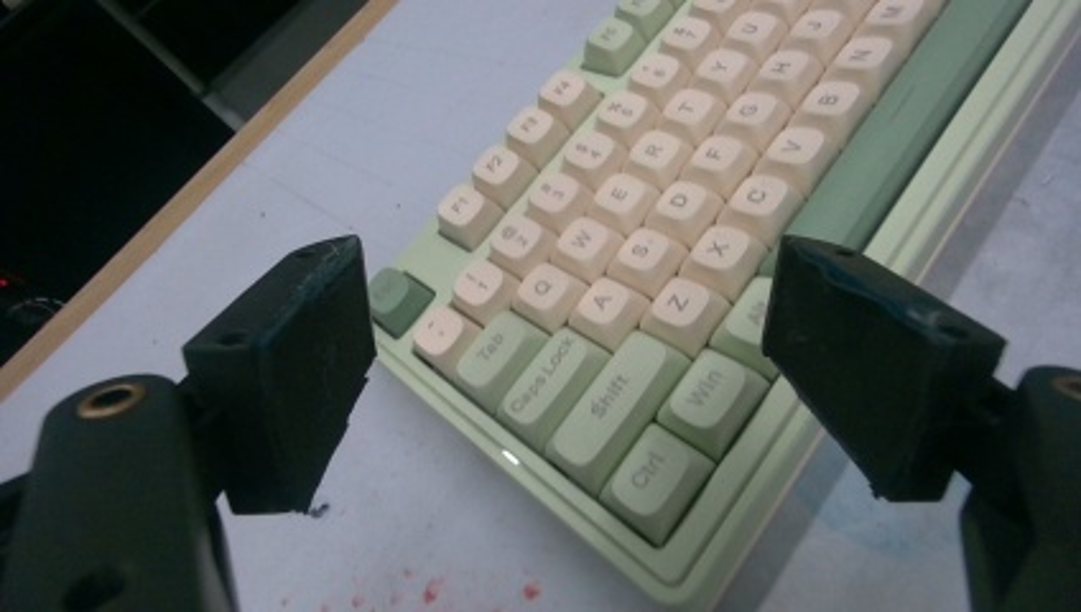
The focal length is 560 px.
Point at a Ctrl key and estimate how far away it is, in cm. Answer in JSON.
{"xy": [661, 473], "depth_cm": 12.4}
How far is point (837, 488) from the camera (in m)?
0.133
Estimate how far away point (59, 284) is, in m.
1.383
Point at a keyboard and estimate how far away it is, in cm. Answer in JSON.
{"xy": [745, 121], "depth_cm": 16.5}
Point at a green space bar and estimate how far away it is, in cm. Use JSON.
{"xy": [850, 202], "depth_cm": 14.0}
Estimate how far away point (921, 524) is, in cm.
12.3
